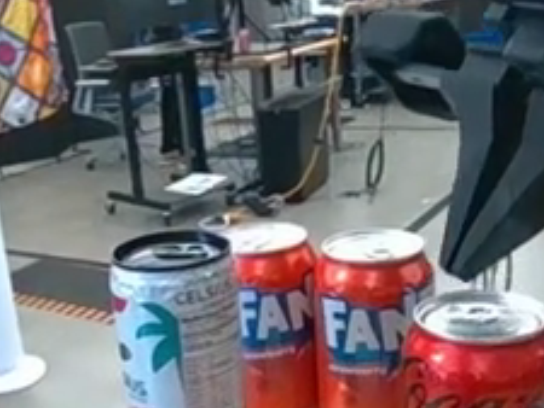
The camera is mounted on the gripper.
**Please give distance of the surface at 119,305 from the surface at 298,162.**
4.26 metres.

**Of the two, the surface at 119,305 and the surface at 528,283, which one is farther back?**
The surface at 528,283.

**the depth at the surface at 298,162?**
4.59 metres.

